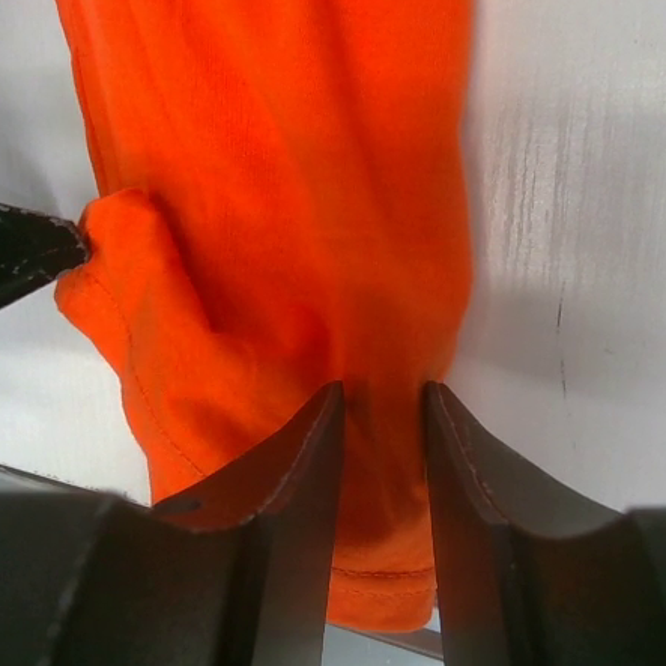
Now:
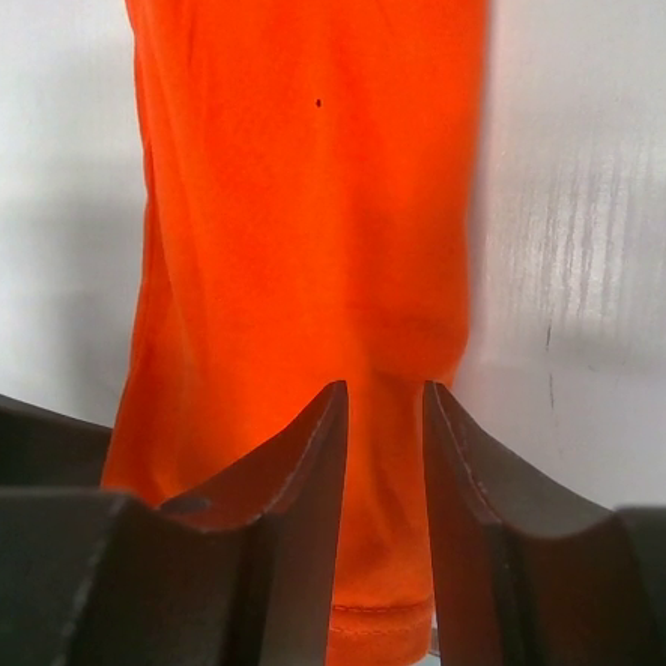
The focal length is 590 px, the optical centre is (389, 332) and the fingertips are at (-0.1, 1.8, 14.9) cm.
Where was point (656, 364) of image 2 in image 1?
out of view
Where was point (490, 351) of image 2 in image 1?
[494, 317]
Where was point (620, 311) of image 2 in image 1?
[638, 284]
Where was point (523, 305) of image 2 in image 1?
[530, 266]
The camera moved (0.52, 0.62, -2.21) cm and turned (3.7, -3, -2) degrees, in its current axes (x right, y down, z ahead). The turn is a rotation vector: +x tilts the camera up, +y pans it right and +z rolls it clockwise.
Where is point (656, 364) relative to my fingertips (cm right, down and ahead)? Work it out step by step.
In image 1: out of view, so can't triangulate
Estimated depth ≈ 16.3 cm
Right of the camera = (x - centre x) · depth / focal length = (656 - 389) · 16.3 / 590 = 7.4 cm
Down from the camera = (y - centre y) · depth / focal length = (364 - 332) · 16.3 / 590 = 0.9 cm
From the fingertips = (right, down, depth) - fingertips = (7.4, 0.9, 16.3) - (-0.1, 1.8, 14.9) = (7.5, -0.9, 1.4) cm
Is that point where the fingertips would close? no
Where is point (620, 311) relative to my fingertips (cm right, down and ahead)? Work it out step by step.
In image 1: (638, 284)
Lens distortion: small
Corrected for the turn = (638, 284) rotated by (-3.7, 3, 2) degrees = (675, 331)
Parallax in x = 675 - 620 = 55 px
Pixels from centre = 675 - 389 = 286 px
Depth = (focal length · move right - pixels from centre · move ahead) / parallax = (590 · 0.52 - 286 · (-2.21)) / 55 = (306.8 - (-632.06)) / 55 = 938.86 / 55 = 17.1 cm
Right of the camera = (x - centre x) · depth / focal length = (620 - 389) · 17.1 / 590 = 6.7 cm
Down from the camera = (y - centre y) · depth / focal length = (311 - 332) · 17.1 / 590 = -0.6 cm
From the fingertips = (right, down, depth) - fingertips = (6.7, -0.6, 17.1) - (-0.1, 1.8, 14.9) = (6.8, -2.4, 2.2) cm
Is that point where the fingertips would close? no
